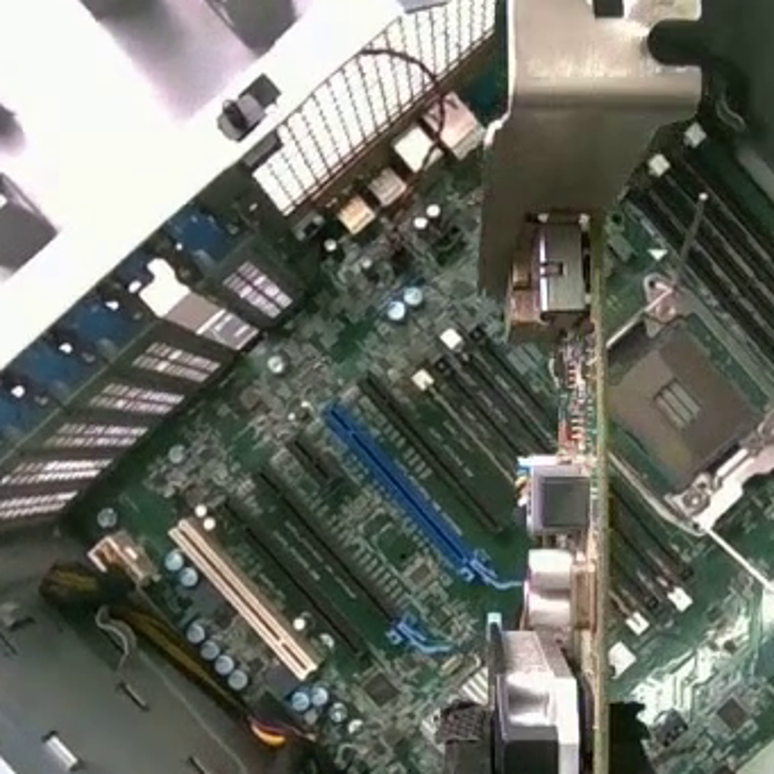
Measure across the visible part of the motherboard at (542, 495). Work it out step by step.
Actual size ≈ 29.4 cm
Edge pixels: (322, 254), (768, 741)
Size in pixels = √((768 - 322)² + (741 - 254)²) = 660 px
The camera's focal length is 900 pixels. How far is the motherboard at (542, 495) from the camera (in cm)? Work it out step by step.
Depth = focal length · actual size / size in pixels = 900 · 29.4 / 660 = 40.1 cm
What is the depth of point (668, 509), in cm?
39.5
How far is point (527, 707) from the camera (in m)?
0.130
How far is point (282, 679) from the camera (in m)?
0.391
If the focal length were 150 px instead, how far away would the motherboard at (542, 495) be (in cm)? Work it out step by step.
Depth = focal length · actual size / size in pixels = 150 · 29.4 / 660 = 6.7 cm
